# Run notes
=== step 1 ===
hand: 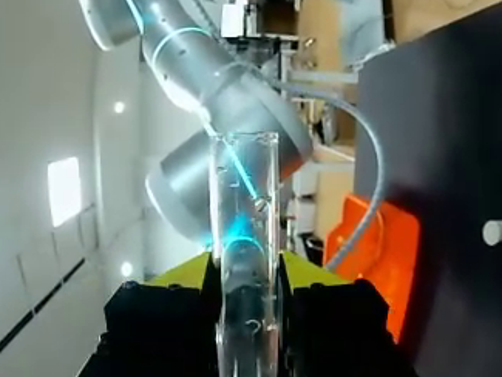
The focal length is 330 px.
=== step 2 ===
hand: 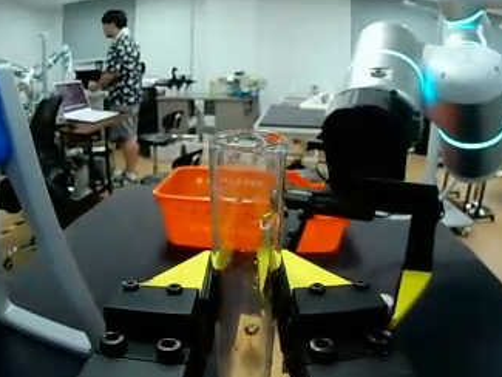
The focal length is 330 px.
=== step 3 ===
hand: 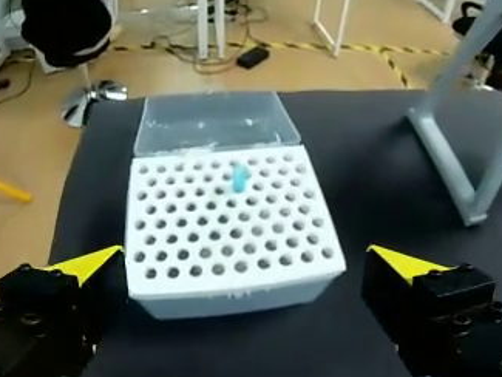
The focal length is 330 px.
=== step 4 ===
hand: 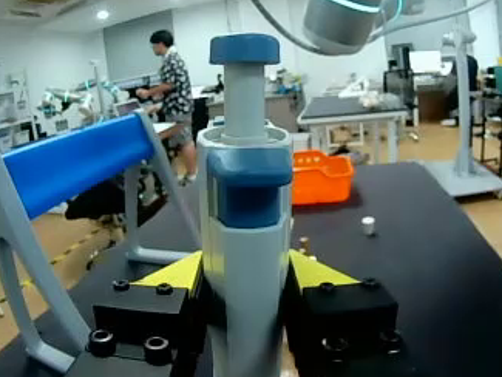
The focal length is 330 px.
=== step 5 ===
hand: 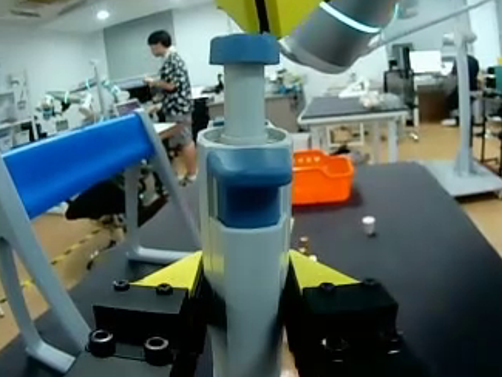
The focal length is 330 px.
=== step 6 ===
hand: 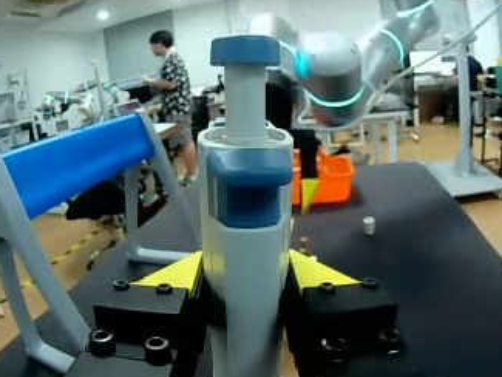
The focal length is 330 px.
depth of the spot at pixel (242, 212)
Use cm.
8.2

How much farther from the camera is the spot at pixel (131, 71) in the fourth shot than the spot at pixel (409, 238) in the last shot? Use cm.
522.1

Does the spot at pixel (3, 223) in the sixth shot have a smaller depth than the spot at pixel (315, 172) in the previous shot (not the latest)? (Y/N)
Y

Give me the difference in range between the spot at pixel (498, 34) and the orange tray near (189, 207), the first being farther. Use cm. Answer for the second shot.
359.7

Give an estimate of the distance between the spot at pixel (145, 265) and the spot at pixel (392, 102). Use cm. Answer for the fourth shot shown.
187.9

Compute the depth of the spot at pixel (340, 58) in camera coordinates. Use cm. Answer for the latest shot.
47.7

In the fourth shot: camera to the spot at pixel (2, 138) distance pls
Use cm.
363.7

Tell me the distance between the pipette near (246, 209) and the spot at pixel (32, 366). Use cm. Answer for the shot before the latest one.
42.7

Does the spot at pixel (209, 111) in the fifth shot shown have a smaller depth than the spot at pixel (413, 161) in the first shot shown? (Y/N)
N

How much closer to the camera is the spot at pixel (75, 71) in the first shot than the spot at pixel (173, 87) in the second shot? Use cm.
133.3

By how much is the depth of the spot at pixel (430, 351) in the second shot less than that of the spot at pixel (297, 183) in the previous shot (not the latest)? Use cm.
43.9

